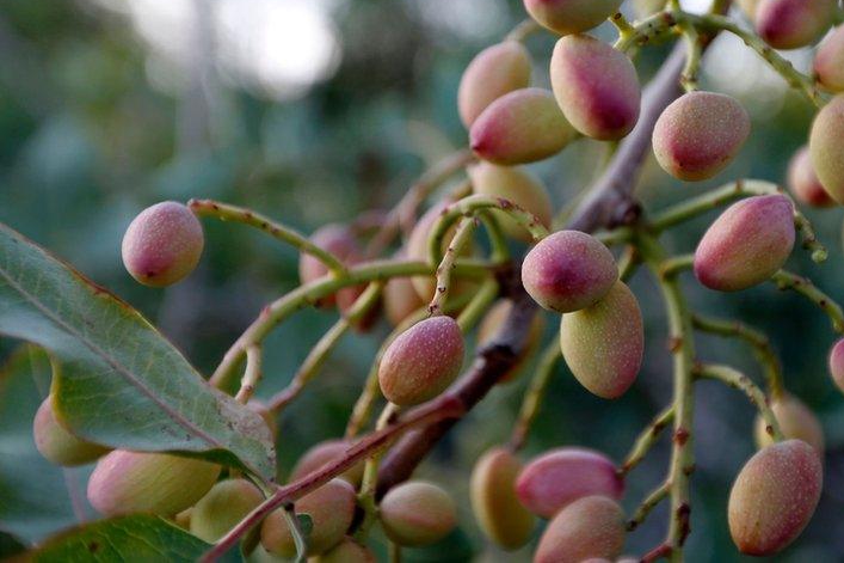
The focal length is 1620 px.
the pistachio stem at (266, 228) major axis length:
3.1cm
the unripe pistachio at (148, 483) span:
2.2cm
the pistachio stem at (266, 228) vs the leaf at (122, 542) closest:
the leaf
